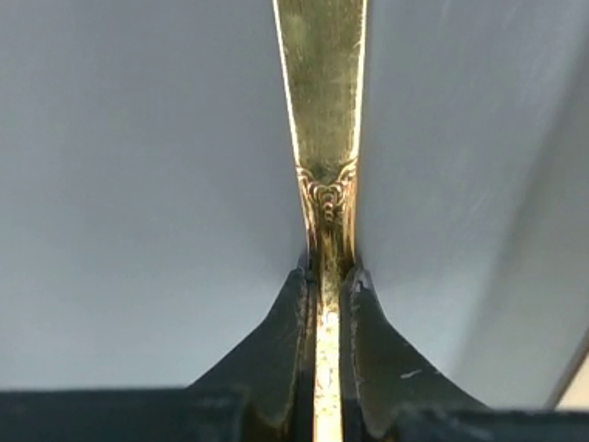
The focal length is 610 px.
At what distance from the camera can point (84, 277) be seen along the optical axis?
0.499 ft

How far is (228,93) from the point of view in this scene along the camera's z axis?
0.12 metres

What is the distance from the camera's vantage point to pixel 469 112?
124mm

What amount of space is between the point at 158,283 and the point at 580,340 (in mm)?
113

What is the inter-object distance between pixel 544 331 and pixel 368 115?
0.265 ft

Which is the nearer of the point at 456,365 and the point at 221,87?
the point at 221,87

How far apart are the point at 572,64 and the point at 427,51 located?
3.0 centimetres

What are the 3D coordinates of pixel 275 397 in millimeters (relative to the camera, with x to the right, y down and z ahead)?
(-2, 22, 74)

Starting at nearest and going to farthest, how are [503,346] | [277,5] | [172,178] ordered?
[277,5] → [172,178] → [503,346]

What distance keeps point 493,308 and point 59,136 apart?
0.11 meters

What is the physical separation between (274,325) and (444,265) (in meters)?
0.06

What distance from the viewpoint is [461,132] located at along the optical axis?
4.98 inches

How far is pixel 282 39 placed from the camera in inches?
4.54

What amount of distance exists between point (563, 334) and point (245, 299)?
8.6cm

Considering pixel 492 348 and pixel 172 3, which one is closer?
pixel 172 3

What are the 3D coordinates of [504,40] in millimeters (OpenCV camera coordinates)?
(41, -35, 115)

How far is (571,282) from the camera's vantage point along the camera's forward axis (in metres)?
0.15

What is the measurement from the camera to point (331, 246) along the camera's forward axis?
14.1 centimetres

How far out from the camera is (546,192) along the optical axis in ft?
0.44

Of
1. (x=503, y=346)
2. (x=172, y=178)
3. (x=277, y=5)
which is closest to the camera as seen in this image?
(x=277, y=5)

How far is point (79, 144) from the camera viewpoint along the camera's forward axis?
131 mm

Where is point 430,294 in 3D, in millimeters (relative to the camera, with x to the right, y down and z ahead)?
(35, 19, 152)
